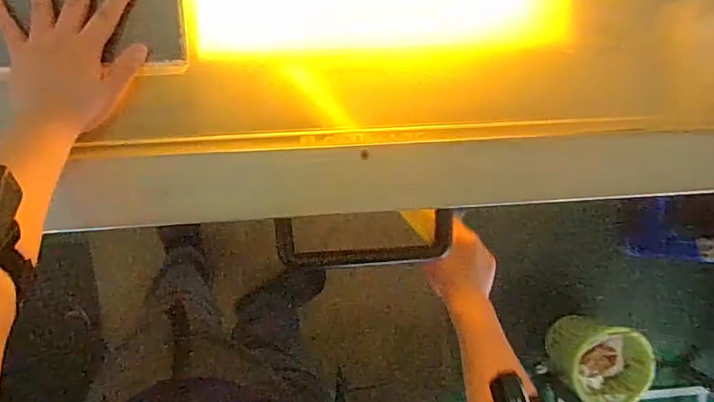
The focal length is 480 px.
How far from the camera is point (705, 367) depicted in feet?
6.096

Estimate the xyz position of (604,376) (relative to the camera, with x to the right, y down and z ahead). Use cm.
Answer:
(80.7, 57.4, 159.5)

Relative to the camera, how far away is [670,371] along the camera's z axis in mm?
1966

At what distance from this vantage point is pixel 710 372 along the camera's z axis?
1.854m

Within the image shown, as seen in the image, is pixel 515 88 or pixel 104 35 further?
pixel 515 88

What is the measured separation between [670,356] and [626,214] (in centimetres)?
65.2

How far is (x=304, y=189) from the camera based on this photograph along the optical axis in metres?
0.906

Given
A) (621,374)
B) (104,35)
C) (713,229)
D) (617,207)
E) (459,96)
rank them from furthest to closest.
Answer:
(617,207)
(621,374)
(713,229)
(459,96)
(104,35)

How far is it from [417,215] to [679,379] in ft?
6.140

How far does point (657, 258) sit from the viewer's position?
171.3 centimetres

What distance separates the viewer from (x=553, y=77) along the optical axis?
0.853 meters

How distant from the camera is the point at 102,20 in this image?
46.5 centimetres

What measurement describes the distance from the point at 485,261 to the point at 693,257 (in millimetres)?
1250

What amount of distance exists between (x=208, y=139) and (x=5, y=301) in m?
0.268

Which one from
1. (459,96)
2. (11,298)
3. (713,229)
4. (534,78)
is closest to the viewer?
(11,298)

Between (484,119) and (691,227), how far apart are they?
0.944m

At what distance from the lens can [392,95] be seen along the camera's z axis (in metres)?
0.979

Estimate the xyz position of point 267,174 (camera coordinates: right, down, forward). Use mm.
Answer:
(-162, -49, 860)

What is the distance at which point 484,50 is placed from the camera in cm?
88.6

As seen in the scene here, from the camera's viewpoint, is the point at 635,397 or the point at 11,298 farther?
the point at 635,397

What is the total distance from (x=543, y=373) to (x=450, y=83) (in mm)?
1292

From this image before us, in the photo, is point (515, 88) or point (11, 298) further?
point (515, 88)

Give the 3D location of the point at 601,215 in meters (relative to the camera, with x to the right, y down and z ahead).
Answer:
(0.938, 0.055, 1.889)
